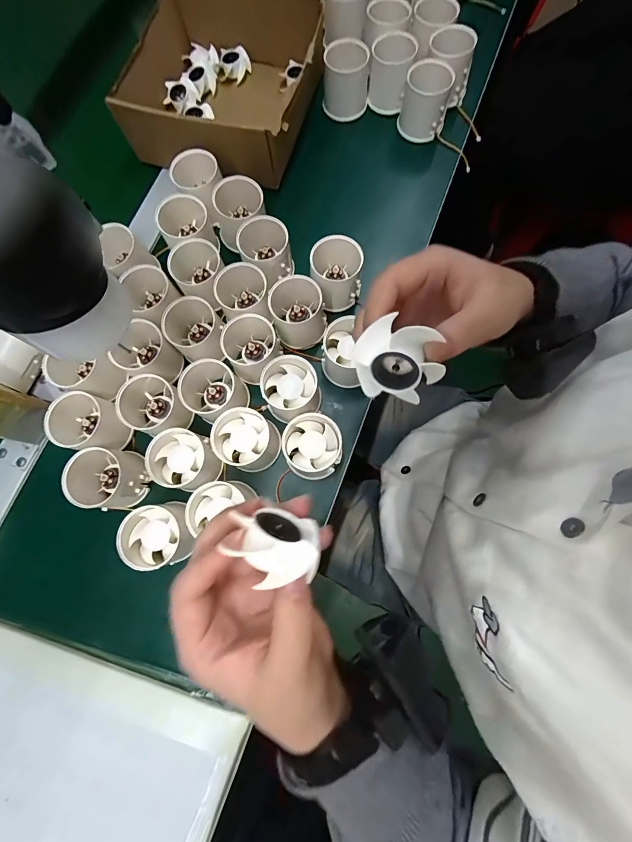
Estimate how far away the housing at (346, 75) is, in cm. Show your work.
Edges: (346, 38), (345, 123)
Actual size ~ 10.2 cm
Size in the image = sqrt((346 - 345)**2 + (123 - 38)**2) = 85 px
Focal length ~ 350 px
Depth = focal length * actual size / size in the image = 350 * 10.2 / 85 = 42.0 cm
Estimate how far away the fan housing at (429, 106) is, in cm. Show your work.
Edges: (436, 58), (414, 143)
Actual size ~ 10.2 cm
Size in the image = sqrt((436 - 414)**2 + (143 - 58)**2) = 88 px
Depth = focal length * actual size / size in the image = 350 * 10.2 / 88 = 40.6 cm
